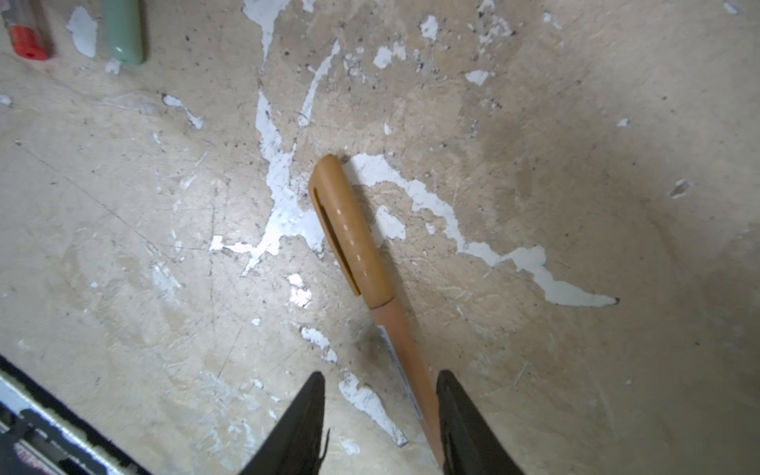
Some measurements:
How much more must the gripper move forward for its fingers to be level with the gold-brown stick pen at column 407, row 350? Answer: 16 millimetres
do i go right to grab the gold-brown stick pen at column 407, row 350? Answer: yes
